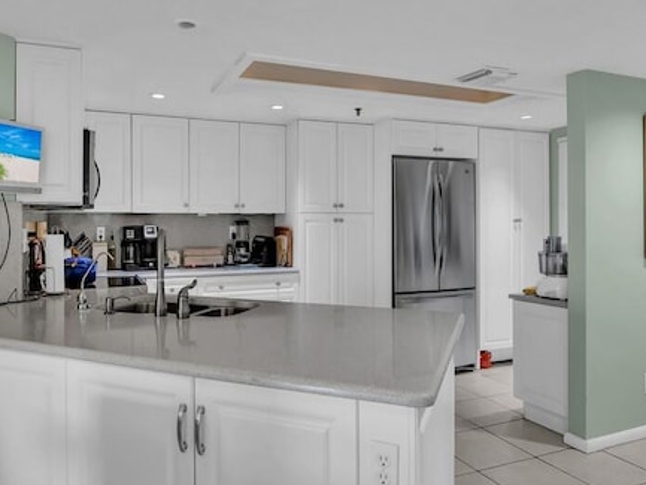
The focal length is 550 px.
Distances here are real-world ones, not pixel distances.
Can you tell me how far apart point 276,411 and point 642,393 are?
3.12 m

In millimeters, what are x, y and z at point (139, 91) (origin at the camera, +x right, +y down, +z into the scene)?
(-1294, -1061, 3777)

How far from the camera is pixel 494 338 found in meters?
5.38

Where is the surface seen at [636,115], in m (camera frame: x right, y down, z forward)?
(1.97, -0.80, 3.63)

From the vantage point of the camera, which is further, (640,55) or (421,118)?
(421,118)

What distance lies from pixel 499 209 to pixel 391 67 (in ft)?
8.30

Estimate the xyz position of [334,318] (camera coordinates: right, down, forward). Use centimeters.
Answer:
(5, 31, 231)

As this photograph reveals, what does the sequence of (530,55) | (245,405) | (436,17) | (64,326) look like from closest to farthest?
(245,405), (64,326), (436,17), (530,55)

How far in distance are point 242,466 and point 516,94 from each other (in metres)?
3.44

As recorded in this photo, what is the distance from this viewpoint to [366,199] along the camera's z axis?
5077mm

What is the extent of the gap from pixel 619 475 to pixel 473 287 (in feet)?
7.43

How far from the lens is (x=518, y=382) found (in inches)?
158

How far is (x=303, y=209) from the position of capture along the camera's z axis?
16.0ft

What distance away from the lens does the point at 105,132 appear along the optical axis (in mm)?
4328

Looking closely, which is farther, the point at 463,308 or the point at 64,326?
the point at 463,308

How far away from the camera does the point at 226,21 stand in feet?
8.11

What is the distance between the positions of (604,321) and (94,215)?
3926mm

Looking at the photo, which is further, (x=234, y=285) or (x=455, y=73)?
(x=234, y=285)

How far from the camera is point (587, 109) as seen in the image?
3.42 metres

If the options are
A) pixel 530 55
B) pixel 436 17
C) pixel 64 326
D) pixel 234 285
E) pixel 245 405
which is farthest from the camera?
pixel 234 285

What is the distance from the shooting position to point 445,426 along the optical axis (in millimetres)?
2087

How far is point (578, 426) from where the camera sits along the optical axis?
3.51 metres

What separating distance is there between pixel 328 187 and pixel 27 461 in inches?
139
